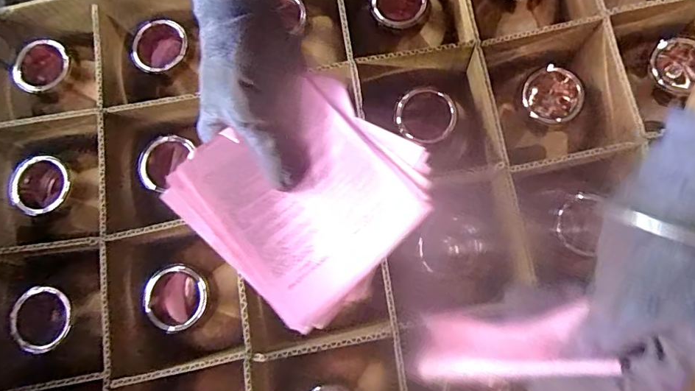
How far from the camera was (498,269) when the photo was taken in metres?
0.391

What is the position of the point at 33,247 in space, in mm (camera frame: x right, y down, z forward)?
(-262, 42, 394)

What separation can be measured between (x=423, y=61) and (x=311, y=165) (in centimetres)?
19.6

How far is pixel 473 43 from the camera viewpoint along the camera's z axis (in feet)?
1.280

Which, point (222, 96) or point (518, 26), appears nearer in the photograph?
point (222, 96)

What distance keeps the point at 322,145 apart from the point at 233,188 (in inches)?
2.42

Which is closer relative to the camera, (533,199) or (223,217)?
(223,217)

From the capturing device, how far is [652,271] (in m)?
0.202

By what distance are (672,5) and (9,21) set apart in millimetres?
607

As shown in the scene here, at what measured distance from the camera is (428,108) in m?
0.386

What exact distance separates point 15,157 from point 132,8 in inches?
7.18

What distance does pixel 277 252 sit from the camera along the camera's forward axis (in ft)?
0.912

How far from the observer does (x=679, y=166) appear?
0.665 ft

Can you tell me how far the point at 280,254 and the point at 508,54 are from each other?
29.1cm

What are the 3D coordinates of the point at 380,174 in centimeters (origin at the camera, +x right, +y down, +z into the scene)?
(2.1, -1.3, 27.6)

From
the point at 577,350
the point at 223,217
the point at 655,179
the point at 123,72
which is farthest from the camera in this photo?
the point at 123,72

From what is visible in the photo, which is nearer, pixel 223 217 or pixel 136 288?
pixel 223 217

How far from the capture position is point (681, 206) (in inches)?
7.79

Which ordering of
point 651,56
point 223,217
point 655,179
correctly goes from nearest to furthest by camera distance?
point 655,179 < point 223,217 < point 651,56

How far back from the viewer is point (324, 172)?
28.7 cm

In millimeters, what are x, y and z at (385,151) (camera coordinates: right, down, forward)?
(24, -28, 280)

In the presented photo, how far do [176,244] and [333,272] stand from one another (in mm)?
217

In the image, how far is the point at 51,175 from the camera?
453mm
